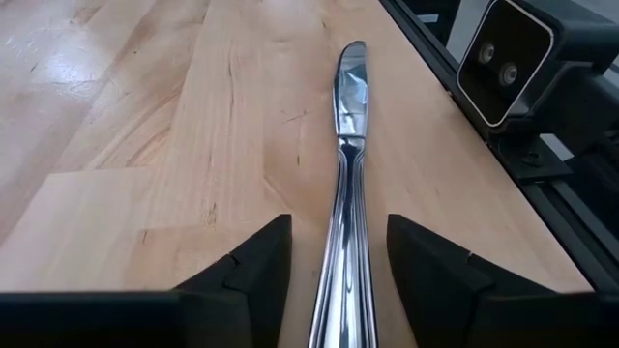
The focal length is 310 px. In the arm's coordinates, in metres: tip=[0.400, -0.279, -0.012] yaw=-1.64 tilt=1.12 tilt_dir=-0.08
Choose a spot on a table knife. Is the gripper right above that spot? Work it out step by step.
Table knife: pixel (345, 193)
Where the gripper would land: (341, 231)
Offset right in the picture ~ 0.001 m
Offset up in the picture ~ 0.003 m
Picture right, in the arm's axes = (cos(yaw), sin(yaw)) = (cos(-1.64), sin(-1.64)) = (-0.069, -0.998)
Picture up, in the arm's axes = (-sin(yaw), cos(yaw)) = (0.998, -0.069)
Move = offset right * picture right + offset up * picture up = 0.001 * (-0.069, -0.998) + 0.003 * (0.998, -0.069) = (0.003, -0.001) m
Target = tip + move = (0.400, -0.279) + (0.003, -0.001) = (0.403, -0.280) m
Distance to move = sqrt(0.003**2 + (-0.001)**2) = 0.003 m
Lined up (within 0.02 m)? 0.003 < 0.02, so yes
